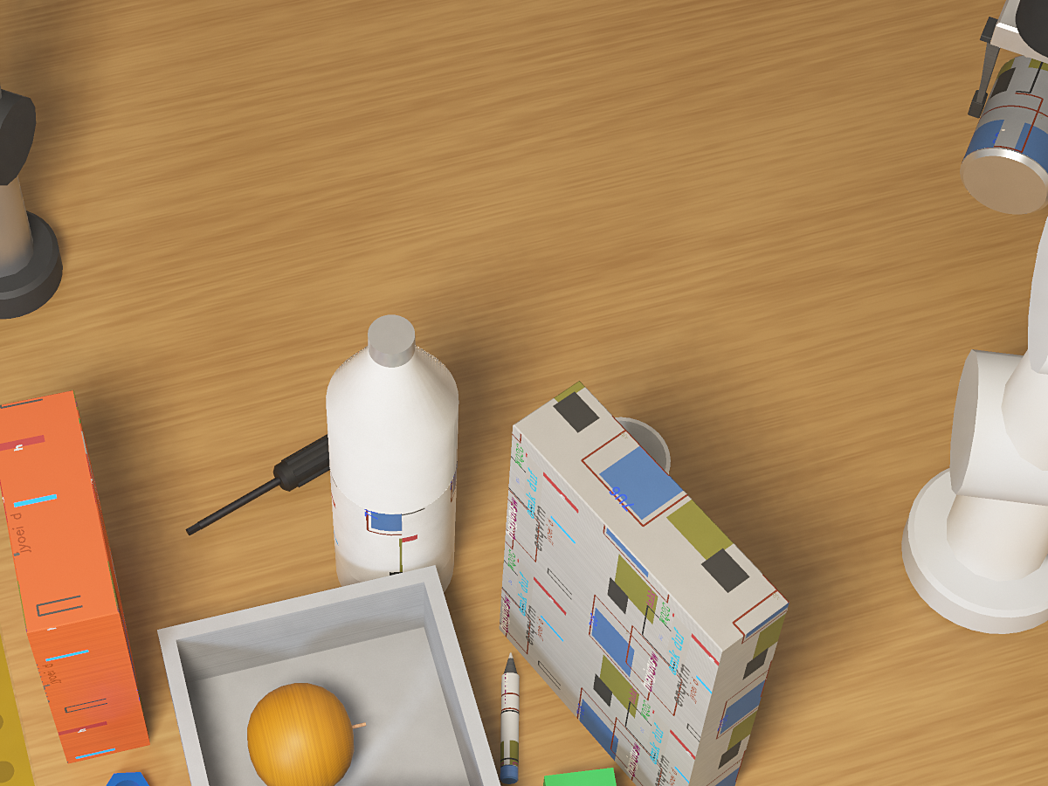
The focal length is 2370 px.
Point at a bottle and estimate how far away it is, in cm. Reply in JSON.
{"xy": [392, 458], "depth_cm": 154.8}
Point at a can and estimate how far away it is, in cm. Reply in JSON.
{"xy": [1011, 141], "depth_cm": 180.7}
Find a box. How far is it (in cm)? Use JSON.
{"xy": [68, 578], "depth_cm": 151.5}
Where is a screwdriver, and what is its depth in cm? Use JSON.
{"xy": [285, 477], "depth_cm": 177.7}
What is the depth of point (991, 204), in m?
1.85
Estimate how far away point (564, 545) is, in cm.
153.5
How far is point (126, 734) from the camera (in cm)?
165.7
